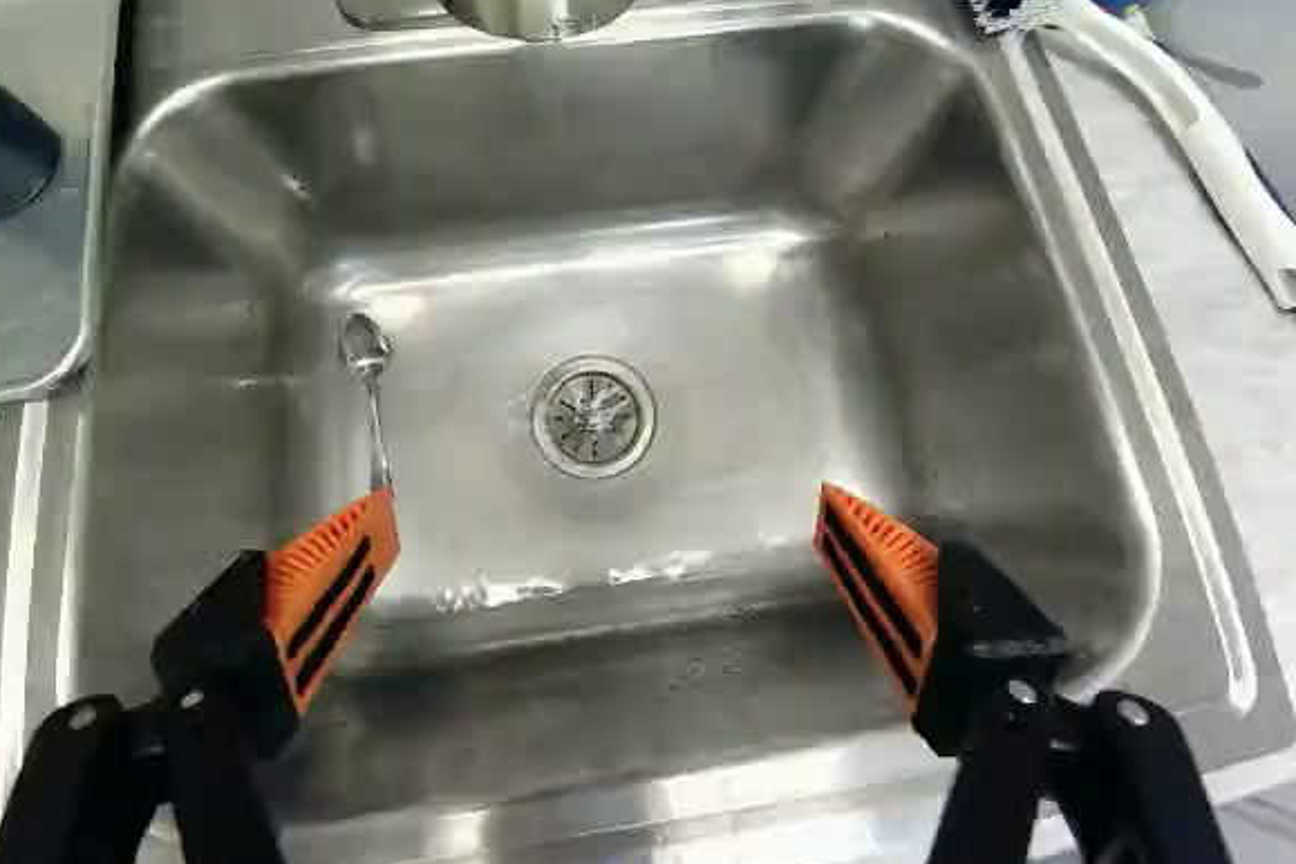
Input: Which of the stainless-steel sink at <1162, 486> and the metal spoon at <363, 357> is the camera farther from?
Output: The metal spoon
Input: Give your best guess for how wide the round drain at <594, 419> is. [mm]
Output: 112 millimetres
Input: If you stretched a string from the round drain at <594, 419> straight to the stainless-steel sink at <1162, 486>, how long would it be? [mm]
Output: 370 millimetres
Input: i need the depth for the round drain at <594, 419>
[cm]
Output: 49.0 centimetres
